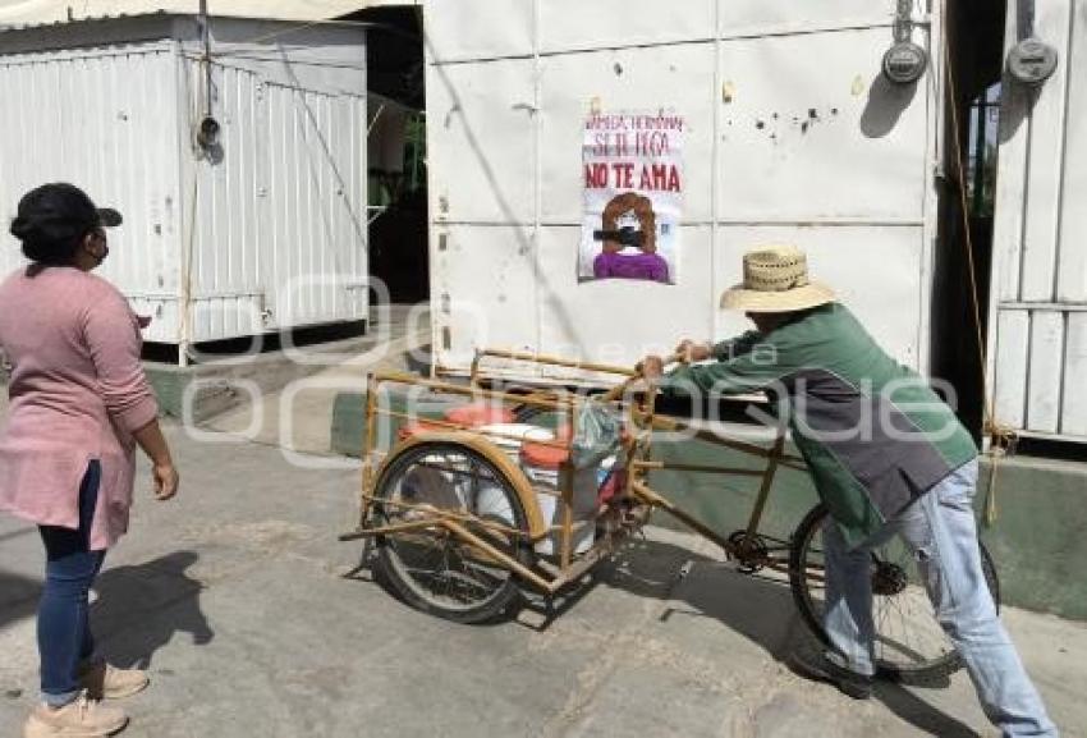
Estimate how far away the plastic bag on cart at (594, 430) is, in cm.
411.7
